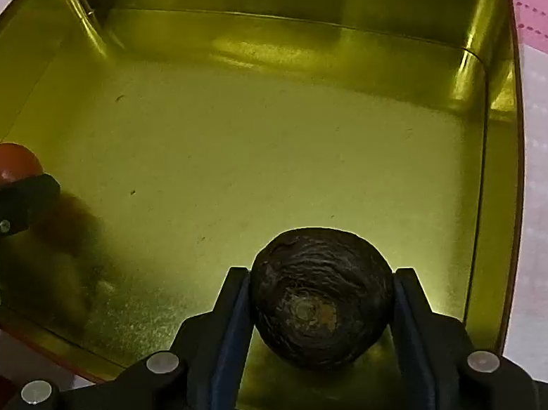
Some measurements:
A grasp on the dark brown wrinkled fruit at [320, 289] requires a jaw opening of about 4 centimeters.
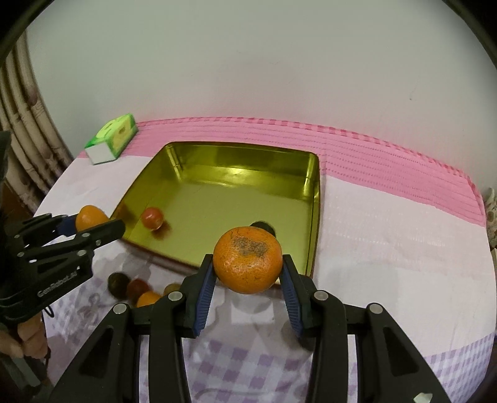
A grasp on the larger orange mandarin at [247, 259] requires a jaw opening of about 4 centimeters.
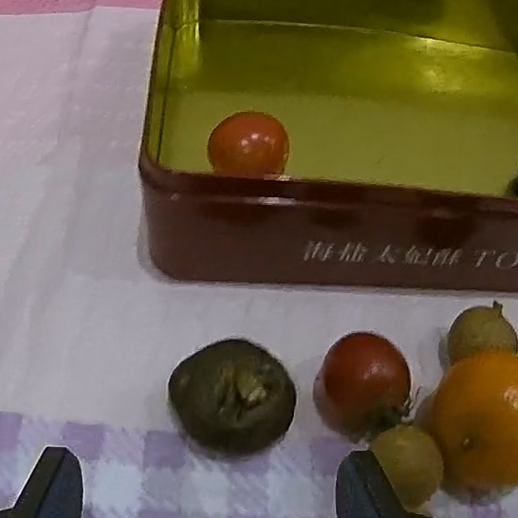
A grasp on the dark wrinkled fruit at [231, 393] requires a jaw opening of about 3 centimeters.
